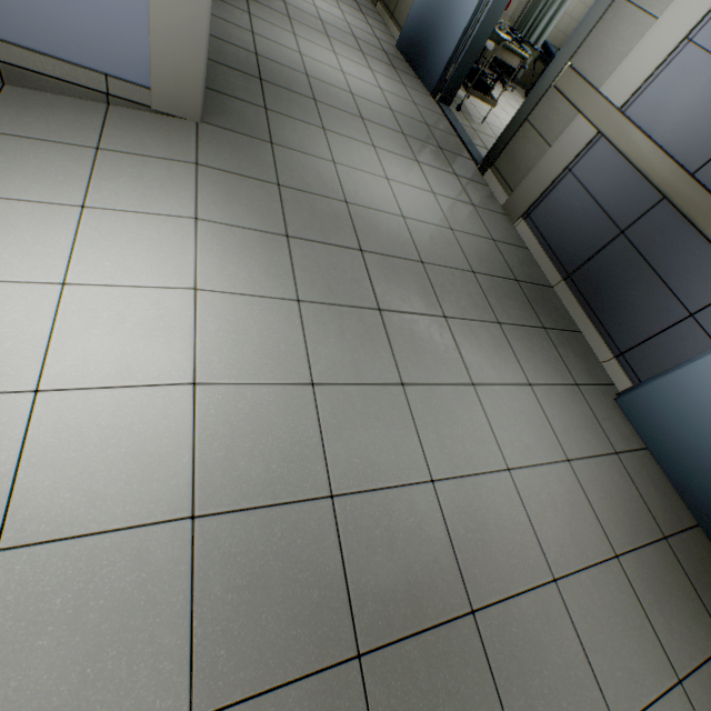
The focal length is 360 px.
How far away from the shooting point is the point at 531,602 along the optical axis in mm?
1510

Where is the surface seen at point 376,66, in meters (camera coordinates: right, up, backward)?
(0.27, 3.81, -4.68)

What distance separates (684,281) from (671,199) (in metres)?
0.58

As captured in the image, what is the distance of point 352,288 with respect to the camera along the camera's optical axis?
2123 millimetres

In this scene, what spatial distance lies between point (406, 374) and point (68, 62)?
260 cm

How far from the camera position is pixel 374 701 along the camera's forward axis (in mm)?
1116

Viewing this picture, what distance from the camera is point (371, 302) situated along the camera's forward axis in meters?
2.12

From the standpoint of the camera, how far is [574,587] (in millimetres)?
1639

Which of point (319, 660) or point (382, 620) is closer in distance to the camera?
point (319, 660)

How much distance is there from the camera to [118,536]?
3.60 ft

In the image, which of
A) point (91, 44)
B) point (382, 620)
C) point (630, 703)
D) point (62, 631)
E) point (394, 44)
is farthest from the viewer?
point (394, 44)

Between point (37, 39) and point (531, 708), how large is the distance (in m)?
3.85

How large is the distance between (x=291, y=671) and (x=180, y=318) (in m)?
1.35

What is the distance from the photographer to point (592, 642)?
1.53 metres

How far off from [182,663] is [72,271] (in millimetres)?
1523

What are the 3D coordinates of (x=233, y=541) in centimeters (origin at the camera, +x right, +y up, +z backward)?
(-41, -62, -119)

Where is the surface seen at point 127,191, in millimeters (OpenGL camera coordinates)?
(-1200, 861, -1868)

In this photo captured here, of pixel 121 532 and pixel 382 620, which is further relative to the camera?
pixel 382 620

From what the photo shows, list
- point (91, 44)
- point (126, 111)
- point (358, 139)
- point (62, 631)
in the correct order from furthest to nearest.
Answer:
point (358, 139)
point (126, 111)
point (91, 44)
point (62, 631)

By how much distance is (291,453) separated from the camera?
1433 mm

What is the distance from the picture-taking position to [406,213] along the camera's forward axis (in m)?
2.88

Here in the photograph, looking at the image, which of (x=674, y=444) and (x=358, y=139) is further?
(x=358, y=139)

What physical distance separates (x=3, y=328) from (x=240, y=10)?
4335mm
